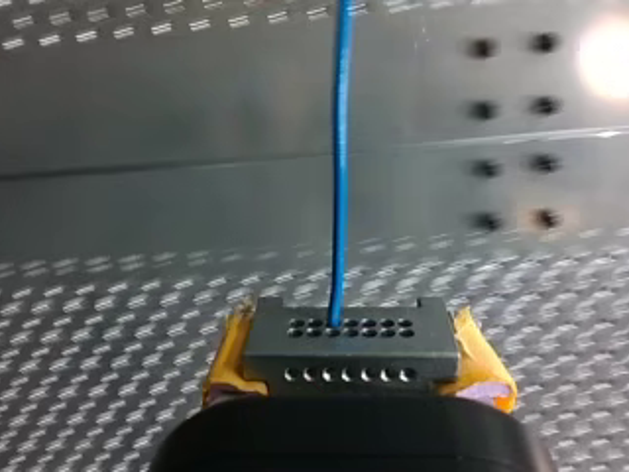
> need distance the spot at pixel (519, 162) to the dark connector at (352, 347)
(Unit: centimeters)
Roughly 22.9 cm.
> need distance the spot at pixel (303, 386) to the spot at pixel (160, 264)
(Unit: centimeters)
Roughly 25.0 cm.
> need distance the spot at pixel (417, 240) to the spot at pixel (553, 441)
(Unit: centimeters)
Roughly 15.7 cm.
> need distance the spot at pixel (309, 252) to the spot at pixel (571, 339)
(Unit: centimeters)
Roughly 16.0 cm.
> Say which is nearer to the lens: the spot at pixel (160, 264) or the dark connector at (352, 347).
The dark connector at (352, 347).
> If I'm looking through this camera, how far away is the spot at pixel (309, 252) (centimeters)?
Roughly 33.7 cm.
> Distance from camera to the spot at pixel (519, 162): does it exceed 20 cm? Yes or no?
Yes.
